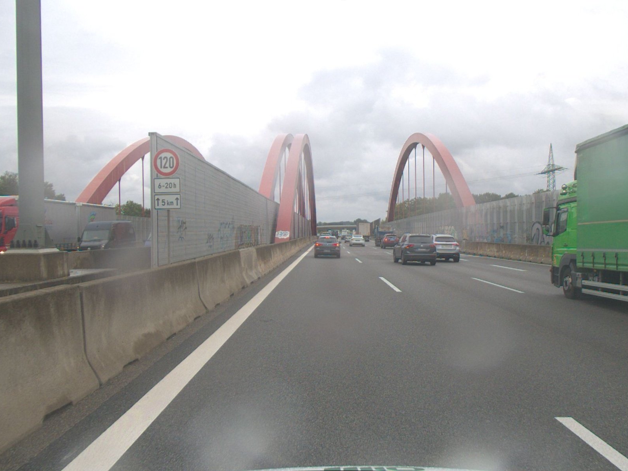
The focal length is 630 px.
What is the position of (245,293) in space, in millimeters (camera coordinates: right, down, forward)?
(-1780, 1433, 16671)

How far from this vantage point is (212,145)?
17.6m

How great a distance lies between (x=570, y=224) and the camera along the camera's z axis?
16.2 meters

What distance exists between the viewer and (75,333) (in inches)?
243

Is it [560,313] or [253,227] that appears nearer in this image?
[560,313]

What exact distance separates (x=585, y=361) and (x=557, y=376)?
105 cm

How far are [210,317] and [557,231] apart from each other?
9.31m

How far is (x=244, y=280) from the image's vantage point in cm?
1801

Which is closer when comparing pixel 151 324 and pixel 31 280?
pixel 151 324

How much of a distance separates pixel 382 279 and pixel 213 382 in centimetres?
1562

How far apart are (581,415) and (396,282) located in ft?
48.4

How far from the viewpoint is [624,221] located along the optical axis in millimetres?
12774

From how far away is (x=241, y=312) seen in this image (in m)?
12.5

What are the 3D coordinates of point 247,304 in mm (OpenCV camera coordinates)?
(-1431, 1432, 13850)

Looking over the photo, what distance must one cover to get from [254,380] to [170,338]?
2.92 m

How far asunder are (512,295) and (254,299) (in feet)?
22.0

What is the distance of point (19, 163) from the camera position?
14.5 meters

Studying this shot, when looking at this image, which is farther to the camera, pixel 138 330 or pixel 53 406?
pixel 138 330

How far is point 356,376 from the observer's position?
6.92 m

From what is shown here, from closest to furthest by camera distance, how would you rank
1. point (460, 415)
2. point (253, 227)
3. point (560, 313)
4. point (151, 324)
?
point (460, 415)
point (151, 324)
point (560, 313)
point (253, 227)

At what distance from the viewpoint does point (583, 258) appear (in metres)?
15.2

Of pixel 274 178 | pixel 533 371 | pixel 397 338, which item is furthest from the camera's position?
pixel 274 178

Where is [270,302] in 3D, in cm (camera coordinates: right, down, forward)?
(-98, 146, 1453)
